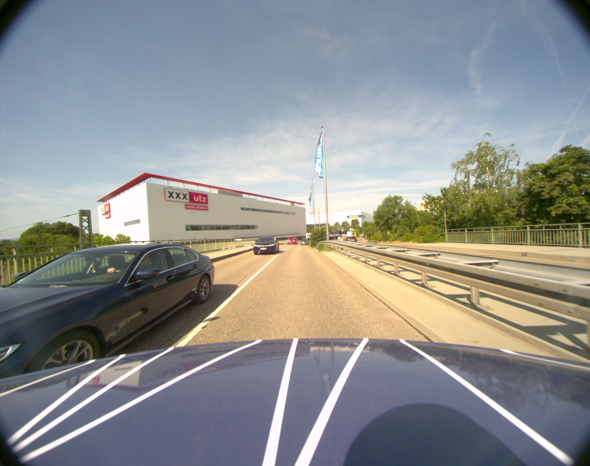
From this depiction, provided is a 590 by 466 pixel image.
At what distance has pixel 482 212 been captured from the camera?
53.9 feet

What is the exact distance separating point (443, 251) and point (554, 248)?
496 centimetres

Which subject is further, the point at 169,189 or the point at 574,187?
the point at 169,189

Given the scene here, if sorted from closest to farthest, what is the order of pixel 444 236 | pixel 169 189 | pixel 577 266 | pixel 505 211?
pixel 577 266, pixel 505 211, pixel 444 236, pixel 169 189

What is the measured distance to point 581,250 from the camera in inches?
393

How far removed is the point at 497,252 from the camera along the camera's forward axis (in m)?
11.2

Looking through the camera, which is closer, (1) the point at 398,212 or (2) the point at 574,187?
(2) the point at 574,187

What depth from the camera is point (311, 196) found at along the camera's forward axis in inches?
1410

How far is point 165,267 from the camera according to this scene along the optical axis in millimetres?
3807

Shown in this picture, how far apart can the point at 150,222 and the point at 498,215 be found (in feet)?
283

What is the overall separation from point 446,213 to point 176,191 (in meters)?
85.3

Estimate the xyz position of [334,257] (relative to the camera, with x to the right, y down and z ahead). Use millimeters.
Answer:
(2370, 1389, 12801)

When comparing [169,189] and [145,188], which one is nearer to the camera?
[145,188]

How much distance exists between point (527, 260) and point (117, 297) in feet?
47.9

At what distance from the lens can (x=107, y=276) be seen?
12.6 ft

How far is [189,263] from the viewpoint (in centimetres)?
495

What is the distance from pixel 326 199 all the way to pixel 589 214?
48.8ft

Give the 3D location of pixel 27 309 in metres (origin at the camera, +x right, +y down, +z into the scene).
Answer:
(-2.95, 0.82, 2.28)

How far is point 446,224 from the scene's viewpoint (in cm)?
1924

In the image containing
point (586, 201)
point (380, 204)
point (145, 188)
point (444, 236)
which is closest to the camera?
point (586, 201)

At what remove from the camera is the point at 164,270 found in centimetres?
372

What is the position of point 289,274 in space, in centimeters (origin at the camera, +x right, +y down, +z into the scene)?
(-30, 163, 865)

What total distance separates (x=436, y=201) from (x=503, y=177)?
25.1 ft
